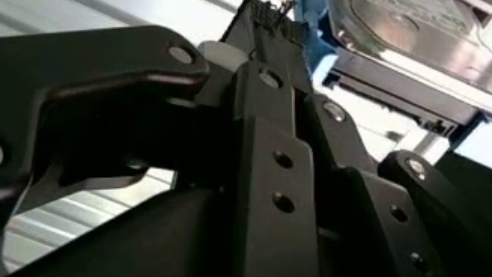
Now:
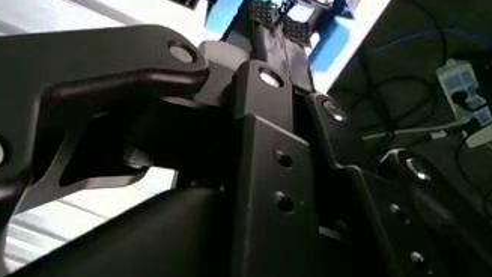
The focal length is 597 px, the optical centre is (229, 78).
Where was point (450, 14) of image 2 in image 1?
out of view
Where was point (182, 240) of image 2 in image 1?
on the gripper
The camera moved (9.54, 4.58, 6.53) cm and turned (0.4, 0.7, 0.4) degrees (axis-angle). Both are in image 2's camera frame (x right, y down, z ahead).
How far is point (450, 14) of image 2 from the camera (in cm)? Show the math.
Match in image 1: out of view, so can't triangulate
Depth ≈ 121.1 cm
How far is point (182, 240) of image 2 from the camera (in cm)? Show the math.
Match in image 1: it moves with the camera, so can't triangulate
Depth ≈ 8.0 cm
